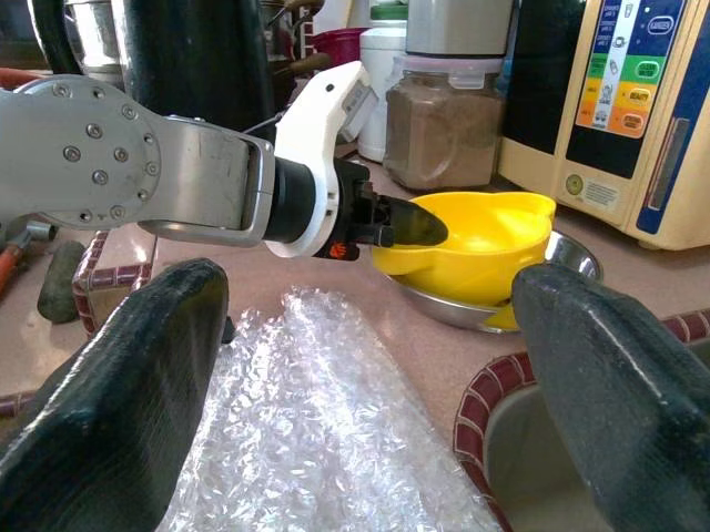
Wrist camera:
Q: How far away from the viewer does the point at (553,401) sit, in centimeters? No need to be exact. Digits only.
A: 8
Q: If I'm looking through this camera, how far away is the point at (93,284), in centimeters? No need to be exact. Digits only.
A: 35
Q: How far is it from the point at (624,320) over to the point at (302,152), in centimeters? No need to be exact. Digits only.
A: 21
